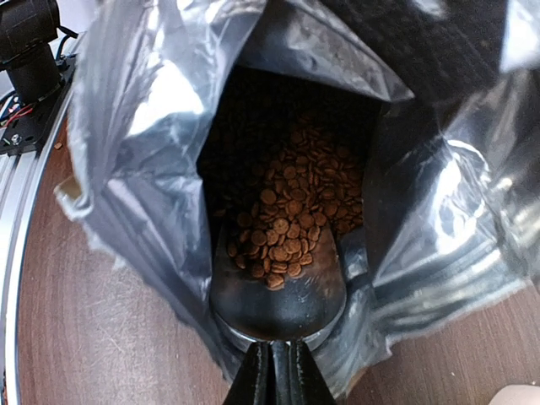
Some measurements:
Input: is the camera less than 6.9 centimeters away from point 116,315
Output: no
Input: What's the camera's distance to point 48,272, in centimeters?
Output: 16.7 centimeters
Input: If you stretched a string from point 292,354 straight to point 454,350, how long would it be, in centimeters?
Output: 17.8 centimeters
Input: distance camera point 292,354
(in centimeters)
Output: 7.9 centimeters
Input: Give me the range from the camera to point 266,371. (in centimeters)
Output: 7.2 centimeters
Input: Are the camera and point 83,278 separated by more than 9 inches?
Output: no
